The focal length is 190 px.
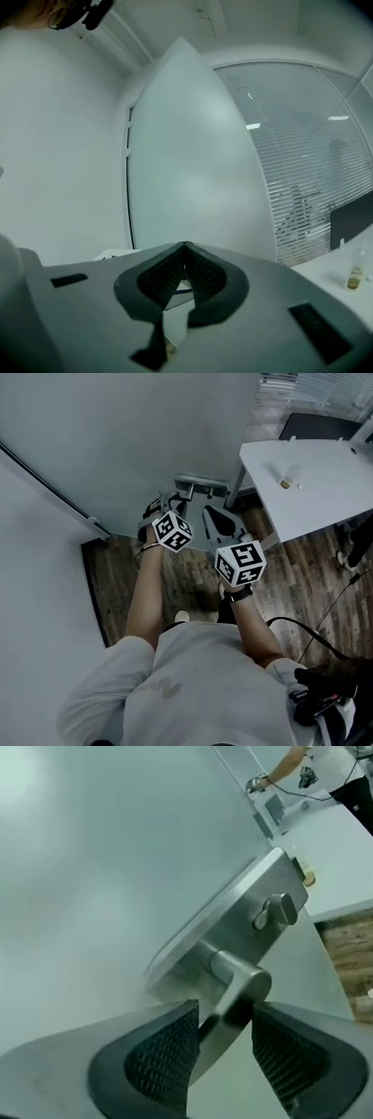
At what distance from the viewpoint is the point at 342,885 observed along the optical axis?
45.2cm

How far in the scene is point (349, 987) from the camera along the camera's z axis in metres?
0.87

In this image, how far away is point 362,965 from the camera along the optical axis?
0.89 m

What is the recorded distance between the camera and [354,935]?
1.04 meters

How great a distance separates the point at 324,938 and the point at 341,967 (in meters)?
0.31

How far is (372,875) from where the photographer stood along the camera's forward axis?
0.38 m

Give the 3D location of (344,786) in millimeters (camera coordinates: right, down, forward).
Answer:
(1059, -1007, 782)

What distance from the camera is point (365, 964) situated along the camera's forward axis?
868 millimetres

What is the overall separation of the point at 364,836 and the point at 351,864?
0.729 feet

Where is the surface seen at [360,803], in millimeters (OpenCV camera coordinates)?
(1188, -898, 778)

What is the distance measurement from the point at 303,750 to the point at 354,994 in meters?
1.57

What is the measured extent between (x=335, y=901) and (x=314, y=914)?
0.07 metres

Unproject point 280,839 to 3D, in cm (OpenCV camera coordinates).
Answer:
(66.8, -67.5, 114.7)

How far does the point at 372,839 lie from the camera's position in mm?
461

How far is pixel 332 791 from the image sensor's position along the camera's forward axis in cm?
89.9

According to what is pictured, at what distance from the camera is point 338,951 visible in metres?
1.08
